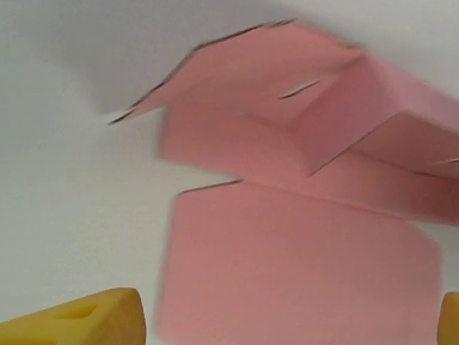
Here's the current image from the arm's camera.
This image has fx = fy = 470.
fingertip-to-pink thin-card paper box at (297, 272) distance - 19 cm.
